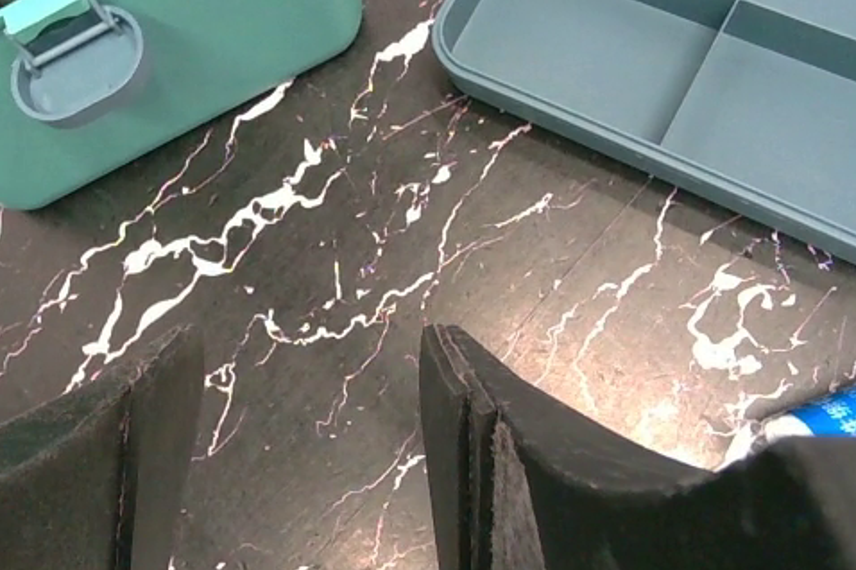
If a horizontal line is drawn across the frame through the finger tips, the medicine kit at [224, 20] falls above it.
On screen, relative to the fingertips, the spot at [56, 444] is lower.
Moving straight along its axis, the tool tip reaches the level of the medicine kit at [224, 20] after 16.2 cm.
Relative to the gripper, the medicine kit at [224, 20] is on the left.
